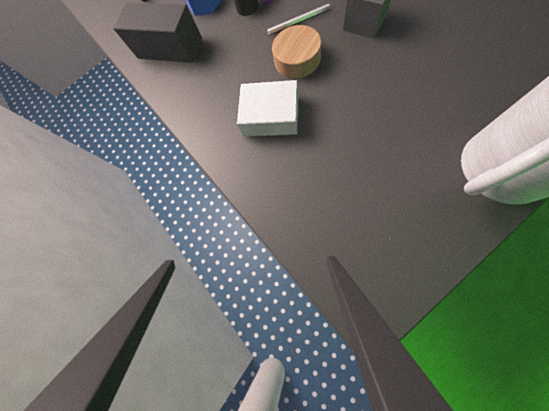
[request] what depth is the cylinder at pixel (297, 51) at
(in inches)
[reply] The cylinder at pixel (297, 51) sits about 10 in away.
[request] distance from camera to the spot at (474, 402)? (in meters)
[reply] 0.39 m from the camera.
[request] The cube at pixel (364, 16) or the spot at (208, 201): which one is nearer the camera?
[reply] Pretty sure it's the cube at pixel (364, 16).
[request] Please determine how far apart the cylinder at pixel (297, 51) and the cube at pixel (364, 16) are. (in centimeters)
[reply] Just about 8 cm.
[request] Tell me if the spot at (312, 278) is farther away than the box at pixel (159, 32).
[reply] No.
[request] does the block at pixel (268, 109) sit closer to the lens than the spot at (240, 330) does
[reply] Yes.
